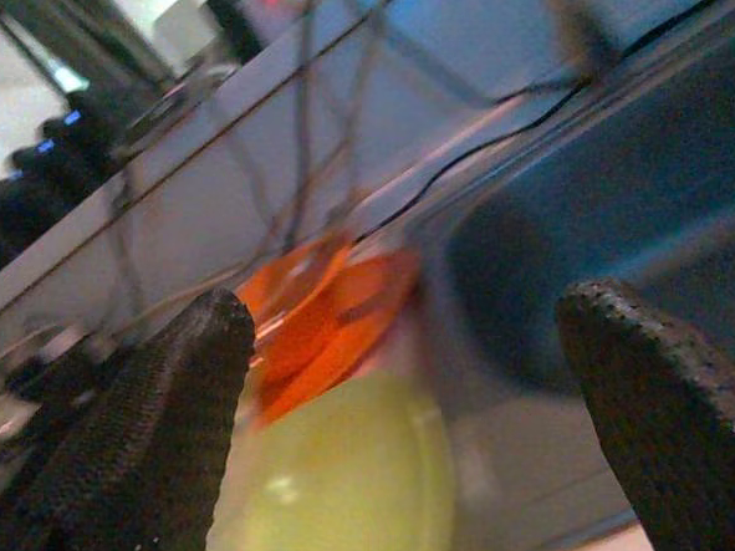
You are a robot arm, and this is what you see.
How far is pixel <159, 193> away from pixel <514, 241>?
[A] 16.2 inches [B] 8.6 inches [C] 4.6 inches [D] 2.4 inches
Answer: [A]
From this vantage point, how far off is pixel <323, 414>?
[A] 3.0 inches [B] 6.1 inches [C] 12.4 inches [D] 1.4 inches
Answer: [C]
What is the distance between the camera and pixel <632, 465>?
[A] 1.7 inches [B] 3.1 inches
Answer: [B]
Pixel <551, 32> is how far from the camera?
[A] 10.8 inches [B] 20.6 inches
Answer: [B]
